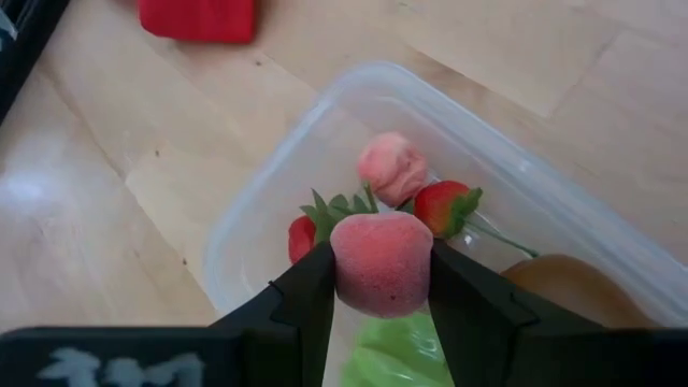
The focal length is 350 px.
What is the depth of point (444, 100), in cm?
17.2
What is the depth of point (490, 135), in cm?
16.0
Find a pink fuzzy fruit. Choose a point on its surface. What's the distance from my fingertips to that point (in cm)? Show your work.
Where the fingertips would meet: pixel (378, 254), depth ≈ 10.9 cm
Pink fuzzy fruit: pixel (381, 241), depth ≈ 9.4 cm
Forward = object depth − fingertip depth = 9.4 − 10.9 = -1.5 cm
Right of the fingertips ≈ -0.1 cm
Down from the fingertips ≈ -0.6 cm
Distance = √(forward² + right² + down²) = √((-1.5)² + (-0.1)² + (-0.6)²) = 1.6 cm
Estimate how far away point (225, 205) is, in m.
0.219
